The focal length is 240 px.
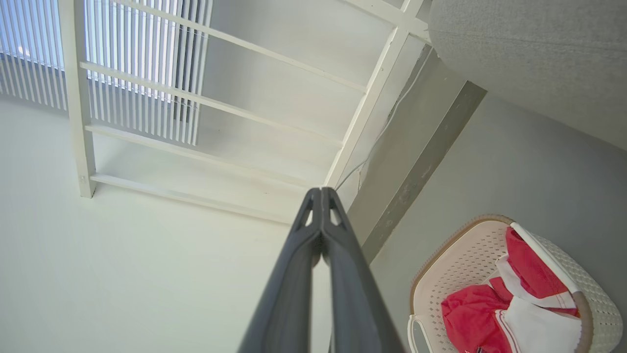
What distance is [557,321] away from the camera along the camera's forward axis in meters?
0.327

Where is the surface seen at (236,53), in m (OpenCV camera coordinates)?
(-0.288, -0.460, 0.898)

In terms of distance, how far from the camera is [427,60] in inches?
31.68

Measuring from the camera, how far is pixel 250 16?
0.839 metres

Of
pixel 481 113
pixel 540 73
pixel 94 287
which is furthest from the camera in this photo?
pixel 94 287

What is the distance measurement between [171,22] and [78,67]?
29.7cm

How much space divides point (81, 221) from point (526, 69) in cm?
126.1

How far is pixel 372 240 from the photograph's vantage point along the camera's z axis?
89.1 centimetres

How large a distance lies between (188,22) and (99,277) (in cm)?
90.5

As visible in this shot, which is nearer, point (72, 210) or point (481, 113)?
point (481, 113)

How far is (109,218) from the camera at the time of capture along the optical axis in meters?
0.881

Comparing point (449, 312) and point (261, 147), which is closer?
point (449, 312)

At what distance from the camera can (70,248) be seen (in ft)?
2.701

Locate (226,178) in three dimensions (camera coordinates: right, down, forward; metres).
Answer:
(-0.370, 0.010, 1.025)

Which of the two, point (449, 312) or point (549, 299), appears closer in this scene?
point (549, 299)

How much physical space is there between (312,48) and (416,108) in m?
0.444

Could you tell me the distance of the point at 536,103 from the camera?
0.259m

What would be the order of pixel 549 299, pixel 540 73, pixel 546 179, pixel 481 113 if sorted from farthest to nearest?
pixel 481 113
pixel 546 179
pixel 549 299
pixel 540 73

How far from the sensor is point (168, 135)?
3.045 ft

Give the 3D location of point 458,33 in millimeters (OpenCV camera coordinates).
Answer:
(189, -185, 304)

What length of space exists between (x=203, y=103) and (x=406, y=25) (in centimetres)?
63.4

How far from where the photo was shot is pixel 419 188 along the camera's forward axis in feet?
2.526

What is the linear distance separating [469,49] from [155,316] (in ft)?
3.823
